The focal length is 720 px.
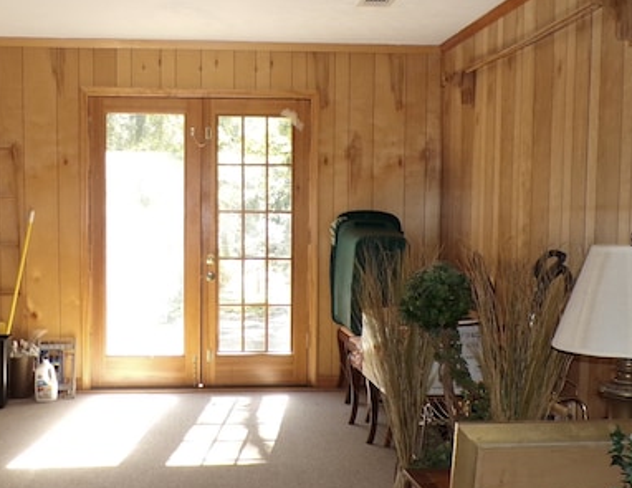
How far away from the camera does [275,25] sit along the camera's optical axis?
484 cm

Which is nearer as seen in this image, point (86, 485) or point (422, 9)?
point (86, 485)

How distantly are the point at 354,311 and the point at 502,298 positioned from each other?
186 centimetres

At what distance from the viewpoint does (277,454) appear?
4.01 metres

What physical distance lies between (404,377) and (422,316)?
1.15ft

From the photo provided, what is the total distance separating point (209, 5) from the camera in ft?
14.2

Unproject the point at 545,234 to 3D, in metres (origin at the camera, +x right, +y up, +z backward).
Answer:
(1.21, 0.05, -3.95)

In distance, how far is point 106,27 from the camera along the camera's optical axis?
15.7 ft

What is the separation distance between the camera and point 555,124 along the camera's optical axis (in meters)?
3.84

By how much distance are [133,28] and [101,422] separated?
266 cm

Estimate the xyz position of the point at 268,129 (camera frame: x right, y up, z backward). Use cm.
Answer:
(-36, 87, -542)

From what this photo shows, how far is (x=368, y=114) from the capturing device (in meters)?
5.52

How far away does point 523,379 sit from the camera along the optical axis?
95.8 inches

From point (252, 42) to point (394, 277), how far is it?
8.75 feet

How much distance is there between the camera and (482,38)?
191 inches

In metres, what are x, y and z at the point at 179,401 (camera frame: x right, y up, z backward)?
(-0.98, -1.12, -5.04)

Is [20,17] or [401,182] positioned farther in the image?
[401,182]

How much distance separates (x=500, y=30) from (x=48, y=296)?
3.62 m

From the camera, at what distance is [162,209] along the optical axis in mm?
5318

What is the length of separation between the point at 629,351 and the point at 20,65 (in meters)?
4.58

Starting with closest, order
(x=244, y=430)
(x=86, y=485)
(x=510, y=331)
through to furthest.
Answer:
(x=510, y=331), (x=86, y=485), (x=244, y=430)

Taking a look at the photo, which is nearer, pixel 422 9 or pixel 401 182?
pixel 422 9

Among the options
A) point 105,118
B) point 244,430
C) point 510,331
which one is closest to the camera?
point 510,331
